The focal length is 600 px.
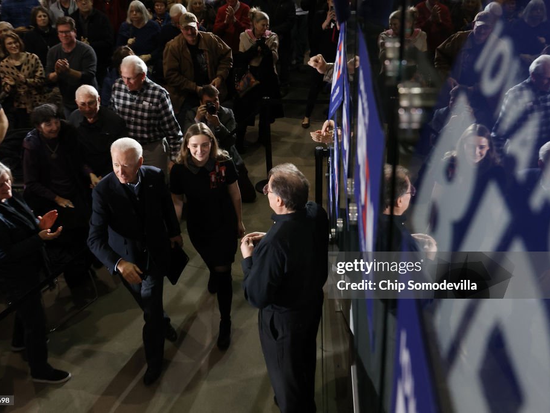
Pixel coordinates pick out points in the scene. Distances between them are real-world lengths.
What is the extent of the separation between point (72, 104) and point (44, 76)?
376mm

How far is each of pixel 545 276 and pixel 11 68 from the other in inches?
245

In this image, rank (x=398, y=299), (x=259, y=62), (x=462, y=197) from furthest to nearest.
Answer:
(x=259, y=62), (x=398, y=299), (x=462, y=197)

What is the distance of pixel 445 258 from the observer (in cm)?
82

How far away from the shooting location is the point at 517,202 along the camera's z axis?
566mm

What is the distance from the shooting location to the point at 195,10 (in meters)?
7.24

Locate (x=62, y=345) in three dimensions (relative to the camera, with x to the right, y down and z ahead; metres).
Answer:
(-1.49, 0.97, 4.17)

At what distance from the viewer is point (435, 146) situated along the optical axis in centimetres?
82

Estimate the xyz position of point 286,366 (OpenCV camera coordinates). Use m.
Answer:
(0.06, 0.80, 3.00)

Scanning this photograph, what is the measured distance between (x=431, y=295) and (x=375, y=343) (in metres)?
0.96

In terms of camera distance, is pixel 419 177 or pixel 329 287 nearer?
pixel 419 177

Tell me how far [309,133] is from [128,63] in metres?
3.60

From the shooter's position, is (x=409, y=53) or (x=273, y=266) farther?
(x=273, y=266)

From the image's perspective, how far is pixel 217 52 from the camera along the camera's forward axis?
250 inches

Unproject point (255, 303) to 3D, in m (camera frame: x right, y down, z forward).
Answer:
(-0.09, 0.45, 2.78)

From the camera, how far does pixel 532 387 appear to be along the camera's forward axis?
0.55 m

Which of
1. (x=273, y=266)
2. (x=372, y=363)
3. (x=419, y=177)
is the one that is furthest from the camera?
(x=273, y=266)

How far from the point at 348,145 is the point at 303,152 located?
4377mm

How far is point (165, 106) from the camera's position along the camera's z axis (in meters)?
4.85

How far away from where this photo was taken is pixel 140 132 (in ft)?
16.0

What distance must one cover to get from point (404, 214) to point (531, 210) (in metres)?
0.55

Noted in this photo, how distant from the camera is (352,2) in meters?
2.85

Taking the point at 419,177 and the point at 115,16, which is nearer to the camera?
the point at 419,177
